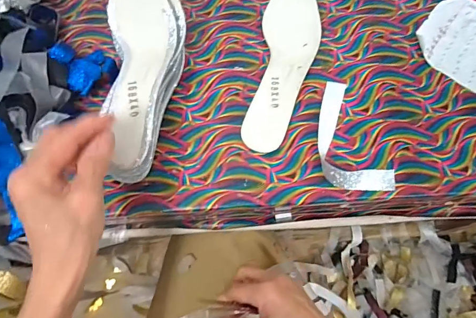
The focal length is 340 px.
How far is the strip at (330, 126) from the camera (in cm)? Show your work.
Endpoints: (327, 82), (387, 191)
Physical span: about 14.8 cm
Apparent span = sqrt((387 - 327)^2 + (191 - 82)^2) = 124 px
Depth = focal length * physical span / apparent span = 340 * 14.8 / 124 = 40.6 cm
